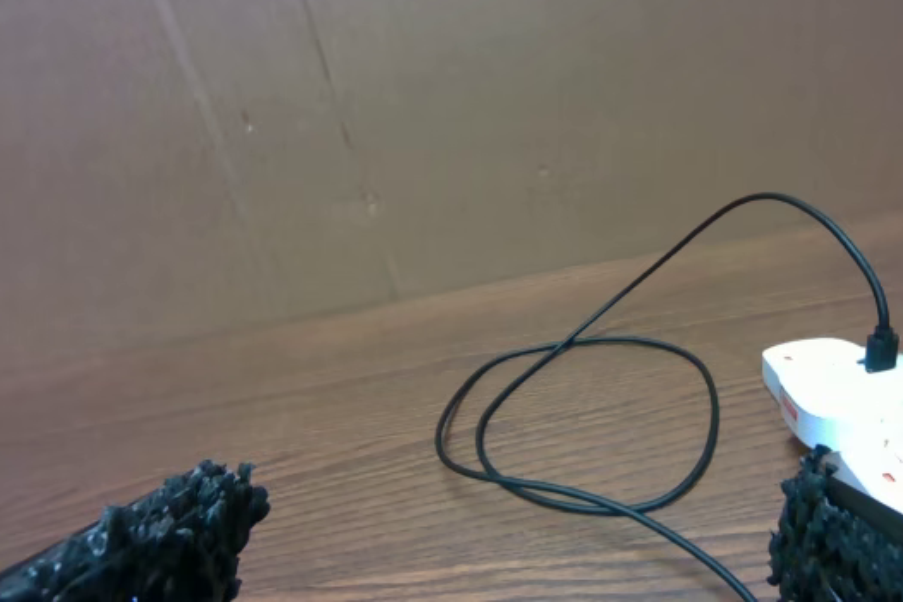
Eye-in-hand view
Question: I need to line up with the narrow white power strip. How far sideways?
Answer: Laterally, the narrow white power strip lies away from the gripper tips by 168 mm right.

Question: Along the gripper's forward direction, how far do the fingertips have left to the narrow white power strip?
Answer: The along-axis distance from the fingertips to the narrow white power strip works out to 159 mm.

